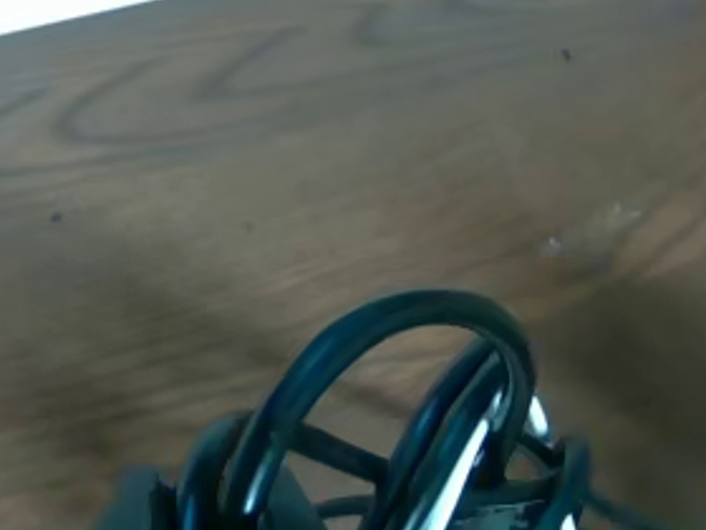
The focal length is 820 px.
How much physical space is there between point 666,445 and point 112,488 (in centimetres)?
30.7

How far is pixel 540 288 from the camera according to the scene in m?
0.537

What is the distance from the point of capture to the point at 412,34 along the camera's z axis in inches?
25.60

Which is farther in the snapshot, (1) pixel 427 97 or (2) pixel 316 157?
(1) pixel 427 97

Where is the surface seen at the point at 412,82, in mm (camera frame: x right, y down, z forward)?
(42, -137, 620)

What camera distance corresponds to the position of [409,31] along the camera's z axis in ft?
2.138

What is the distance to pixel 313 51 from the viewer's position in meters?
0.617

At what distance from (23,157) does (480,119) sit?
32.3 cm

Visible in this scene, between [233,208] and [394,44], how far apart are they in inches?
8.25

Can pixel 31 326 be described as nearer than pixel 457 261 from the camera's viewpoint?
Yes

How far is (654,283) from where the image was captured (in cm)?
55.9

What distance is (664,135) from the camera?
64.1cm

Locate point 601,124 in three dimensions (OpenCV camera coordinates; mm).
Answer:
(178, -104, 635)

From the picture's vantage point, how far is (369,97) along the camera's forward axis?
603mm

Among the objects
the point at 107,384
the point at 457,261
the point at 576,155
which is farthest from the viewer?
the point at 576,155

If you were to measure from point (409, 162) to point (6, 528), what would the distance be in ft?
1.129

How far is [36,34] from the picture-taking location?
1.868 ft

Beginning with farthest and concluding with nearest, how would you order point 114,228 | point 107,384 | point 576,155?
point 576,155 → point 114,228 → point 107,384

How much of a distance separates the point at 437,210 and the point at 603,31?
25.7cm

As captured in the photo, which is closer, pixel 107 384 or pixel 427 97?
pixel 107 384

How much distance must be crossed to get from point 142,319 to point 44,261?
71 millimetres

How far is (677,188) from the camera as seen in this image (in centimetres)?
61.2

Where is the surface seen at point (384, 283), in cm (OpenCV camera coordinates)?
(1.7, 1.1, 51.4)
